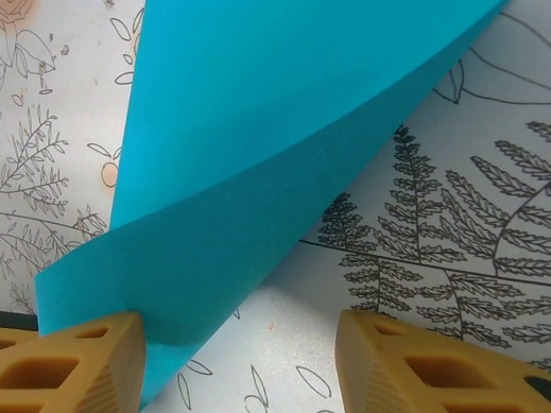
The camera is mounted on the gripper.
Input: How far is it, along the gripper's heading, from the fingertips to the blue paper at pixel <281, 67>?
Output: Around 0.023 m to go.
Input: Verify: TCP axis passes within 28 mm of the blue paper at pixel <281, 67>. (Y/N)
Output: N
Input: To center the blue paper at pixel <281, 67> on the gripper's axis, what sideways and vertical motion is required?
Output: Shift 0.009 m to the right and 0.054 m up.
